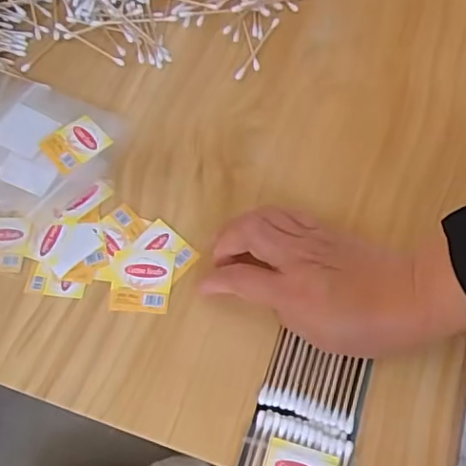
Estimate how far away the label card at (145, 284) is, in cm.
38.0
